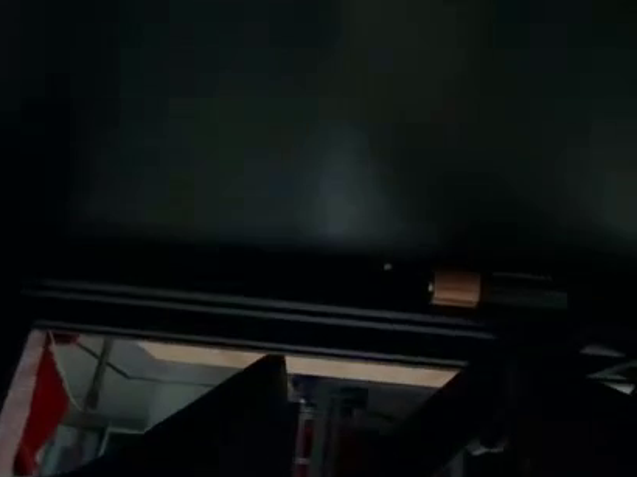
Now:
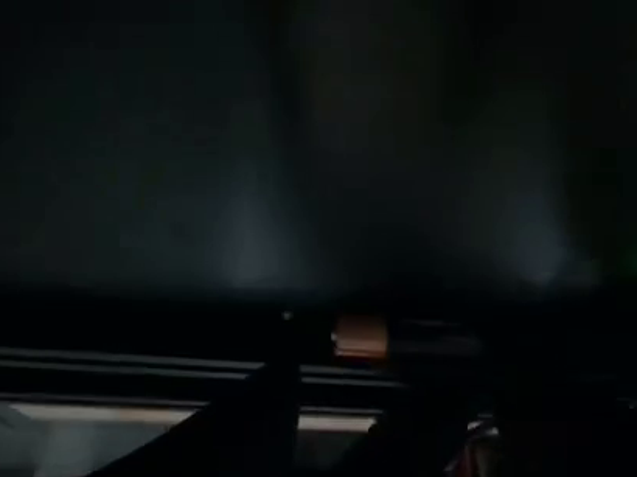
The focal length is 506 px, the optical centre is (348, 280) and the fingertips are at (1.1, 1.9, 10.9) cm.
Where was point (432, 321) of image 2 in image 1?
[522, 276]
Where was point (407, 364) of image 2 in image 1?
[496, 316]
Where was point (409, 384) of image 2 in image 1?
[497, 336]
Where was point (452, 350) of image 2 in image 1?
[541, 304]
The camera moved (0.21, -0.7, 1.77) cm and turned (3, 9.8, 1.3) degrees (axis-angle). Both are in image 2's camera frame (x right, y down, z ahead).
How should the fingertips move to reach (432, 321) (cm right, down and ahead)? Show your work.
Match in image 1: (522, 276)
Lens distortion: small
Without the rotation = (522, 276) rotated by (-3, -9.8, -1.3) degrees = (430, 299)
Disparity in y = 299 - 321 = -22 px
Pixels from centre = 299 - 280 = 19 px
Depth = (focal length * move down - pixels from centre * move ahead) / disparity = (506 * (-0.7) - 19 * 1.77) / (-22) = (-354.2 - 33.63) / (-22) = -387.83 / (-22) = 17.6 cm
Right of the camera = (x - centre x) * depth / focal length = (432 - 348) * 17.6 / 506 = 2.9 cm
Down from the camera = (y - centre y) * depth / focal length = (321 - 280) * 17.6 / 506 = 1.4 cm
Offset = (right, down, depth) - fingertips = (2.9, 1.4, 17.6) - (1.1, 1.9, 10.9) = (1.8, -0.5, 6.7) cm
Between the fingers? no
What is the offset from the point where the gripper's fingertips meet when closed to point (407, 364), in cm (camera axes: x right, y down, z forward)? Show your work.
Match in image 1: (496, 316)
Lens distortion: small
Without the rotation = (496, 316) rotated by (-3, -9.8, -1.3) degrees = (407, 339)
Disparity in y = 339 - 364 = -25 px
Pixels from centre = 339 - 280 = 59 px
Depth = (focal length * move down - pixels from centre * move ahead) / disparity = (506 * (-0.7) - 59 * 1.77) / (-25) = (-354.2 - 104.43) / (-25) = -458.63 / (-25) = 18.3 cm
Right of the camera = (x - centre x) * depth / focal length = (407 - 348) * 18.3 / 506 = 2.1 cm
Down from the camera = (y - centre y) * depth / focal length = (364 - 280) * 18.3 / 506 = 3.0 cm
Offset = (right, down, depth) - fingertips = (2.1, 3.0, 18.3) - (1.1, 1.9, 10.9) = (1.0, 1.1, 7.4) cm
Between the fingers? no
